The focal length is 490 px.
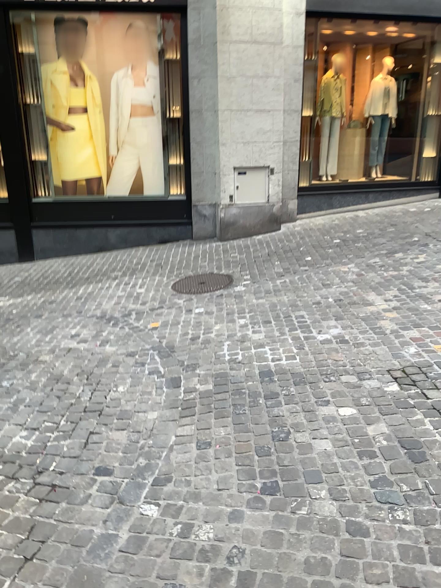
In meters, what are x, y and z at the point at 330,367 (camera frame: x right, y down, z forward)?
(0.74, 0.53, 3.25)

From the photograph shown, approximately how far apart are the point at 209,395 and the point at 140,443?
0.62m

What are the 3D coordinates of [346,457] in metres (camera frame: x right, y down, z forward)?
(0.61, 0.81, 2.34)

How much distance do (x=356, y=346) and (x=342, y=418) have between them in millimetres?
957

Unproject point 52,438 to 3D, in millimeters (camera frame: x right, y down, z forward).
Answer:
(-904, 819, 2646)

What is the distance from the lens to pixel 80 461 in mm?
2449

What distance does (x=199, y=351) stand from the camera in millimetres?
3746

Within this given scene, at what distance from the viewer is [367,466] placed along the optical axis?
2.27m

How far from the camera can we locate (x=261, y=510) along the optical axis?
2.06 m

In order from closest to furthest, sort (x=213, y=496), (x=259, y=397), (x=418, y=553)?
(x=418, y=553)
(x=213, y=496)
(x=259, y=397)

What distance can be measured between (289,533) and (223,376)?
56.8 inches

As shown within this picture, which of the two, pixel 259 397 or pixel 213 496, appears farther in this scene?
pixel 259 397

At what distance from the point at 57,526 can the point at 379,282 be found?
12.4 feet

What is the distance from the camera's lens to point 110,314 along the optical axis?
187 inches

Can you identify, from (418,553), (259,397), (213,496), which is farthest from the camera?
(259,397)

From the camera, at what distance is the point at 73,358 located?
372 centimetres

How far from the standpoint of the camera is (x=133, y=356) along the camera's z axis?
147 inches

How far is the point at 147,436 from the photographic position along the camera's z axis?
8.73 ft

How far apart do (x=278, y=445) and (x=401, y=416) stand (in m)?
0.71

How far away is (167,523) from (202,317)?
101 inches

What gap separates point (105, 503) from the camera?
216 cm
